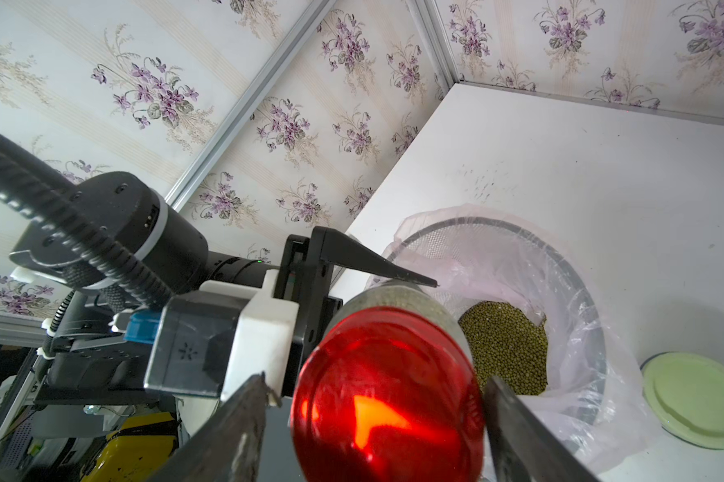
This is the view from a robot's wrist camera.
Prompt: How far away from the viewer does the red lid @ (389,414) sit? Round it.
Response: approx. 8 cm

